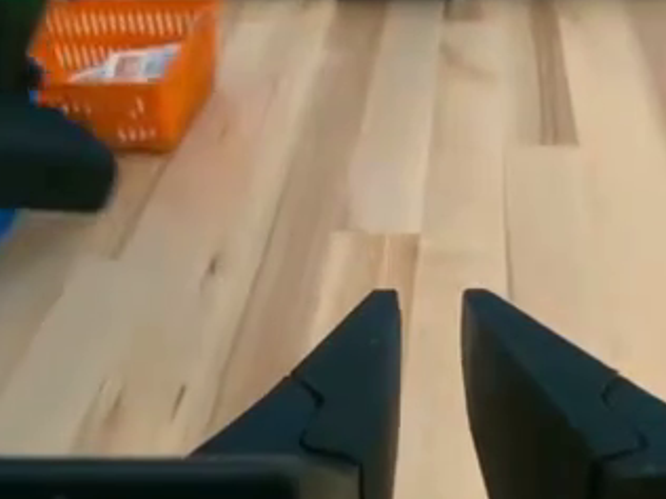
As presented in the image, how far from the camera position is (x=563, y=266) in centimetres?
33.6

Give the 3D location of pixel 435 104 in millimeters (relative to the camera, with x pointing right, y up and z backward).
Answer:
(69, 97, -449)

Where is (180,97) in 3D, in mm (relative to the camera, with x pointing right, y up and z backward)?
(-96, 96, -432)

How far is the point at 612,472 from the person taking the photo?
56 mm

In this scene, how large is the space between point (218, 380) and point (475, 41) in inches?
12.95

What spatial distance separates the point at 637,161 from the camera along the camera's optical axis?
38.6cm

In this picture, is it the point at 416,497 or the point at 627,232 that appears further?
the point at 627,232

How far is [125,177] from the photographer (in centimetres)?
42.7

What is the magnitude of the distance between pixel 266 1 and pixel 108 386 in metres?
0.396

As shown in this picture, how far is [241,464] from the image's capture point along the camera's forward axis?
0.037 m

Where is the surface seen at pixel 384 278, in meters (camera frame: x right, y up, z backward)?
(0.026, -0.014, -0.345)

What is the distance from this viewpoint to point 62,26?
0.509 m

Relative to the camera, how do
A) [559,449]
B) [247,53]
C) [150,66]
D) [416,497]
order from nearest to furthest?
[559,449], [416,497], [150,66], [247,53]

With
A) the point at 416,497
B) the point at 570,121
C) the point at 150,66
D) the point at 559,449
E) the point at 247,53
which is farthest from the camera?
the point at 247,53

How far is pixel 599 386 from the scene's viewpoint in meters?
0.072

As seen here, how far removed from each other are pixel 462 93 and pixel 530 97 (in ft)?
0.148

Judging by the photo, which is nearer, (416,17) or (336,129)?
(336,129)

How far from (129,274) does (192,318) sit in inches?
2.02

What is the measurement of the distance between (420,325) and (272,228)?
106mm

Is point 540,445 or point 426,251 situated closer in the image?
point 540,445

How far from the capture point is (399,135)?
1.411 feet

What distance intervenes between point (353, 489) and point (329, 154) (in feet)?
1.244

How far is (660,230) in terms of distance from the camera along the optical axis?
13.62 inches
